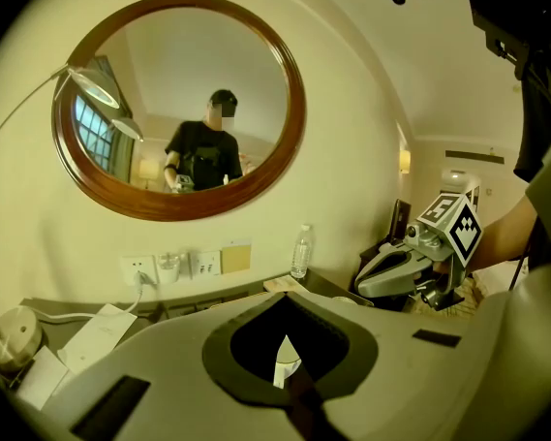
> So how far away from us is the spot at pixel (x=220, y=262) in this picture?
roughly 447 mm
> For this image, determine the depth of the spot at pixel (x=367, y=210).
roughly 1048 mm
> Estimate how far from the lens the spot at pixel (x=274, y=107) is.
roughly 431 mm
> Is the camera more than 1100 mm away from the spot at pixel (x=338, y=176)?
no
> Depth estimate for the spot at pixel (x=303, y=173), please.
roughly 571 mm
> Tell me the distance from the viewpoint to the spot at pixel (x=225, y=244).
roughly 446 mm
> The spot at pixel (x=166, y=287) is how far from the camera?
roughly 358 mm
